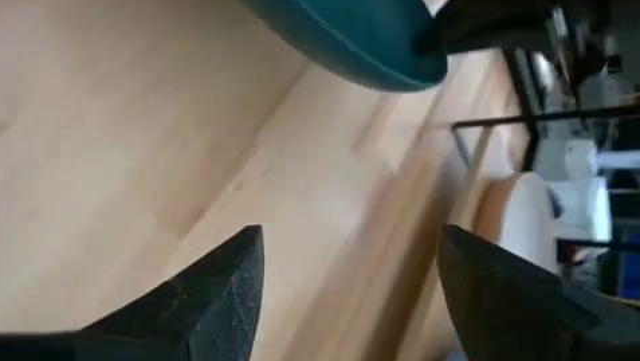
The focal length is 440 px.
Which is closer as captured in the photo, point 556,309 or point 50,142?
point 556,309

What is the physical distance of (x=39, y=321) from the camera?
0.18m

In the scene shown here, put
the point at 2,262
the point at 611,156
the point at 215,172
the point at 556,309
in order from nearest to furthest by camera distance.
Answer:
the point at 556,309
the point at 2,262
the point at 215,172
the point at 611,156

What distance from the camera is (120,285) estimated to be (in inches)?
7.94

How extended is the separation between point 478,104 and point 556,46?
0.28 metres

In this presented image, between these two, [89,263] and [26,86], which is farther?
[89,263]

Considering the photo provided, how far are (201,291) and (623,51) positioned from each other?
228 mm

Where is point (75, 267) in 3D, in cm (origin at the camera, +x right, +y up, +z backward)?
(-10.5, -3.8, -18.7)

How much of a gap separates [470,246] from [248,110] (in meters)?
0.19

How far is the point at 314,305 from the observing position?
30.4cm

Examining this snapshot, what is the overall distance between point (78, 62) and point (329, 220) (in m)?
0.19

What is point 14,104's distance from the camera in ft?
0.55

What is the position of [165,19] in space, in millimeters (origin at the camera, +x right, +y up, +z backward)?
(-78, 81, -216)

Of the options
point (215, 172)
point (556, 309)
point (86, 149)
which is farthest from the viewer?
point (215, 172)

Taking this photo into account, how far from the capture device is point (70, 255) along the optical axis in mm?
185

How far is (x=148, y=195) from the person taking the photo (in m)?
0.21

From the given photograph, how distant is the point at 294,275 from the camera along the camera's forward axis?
0.947 ft

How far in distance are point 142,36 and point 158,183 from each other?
0.235 feet

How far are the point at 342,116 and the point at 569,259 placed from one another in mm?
2792

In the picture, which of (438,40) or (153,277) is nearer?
(153,277)

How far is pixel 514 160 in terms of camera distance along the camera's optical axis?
0.61 m

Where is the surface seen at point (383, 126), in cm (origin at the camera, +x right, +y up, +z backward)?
(5.3, 4.5, -36.5)

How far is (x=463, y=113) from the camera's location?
0.49 metres
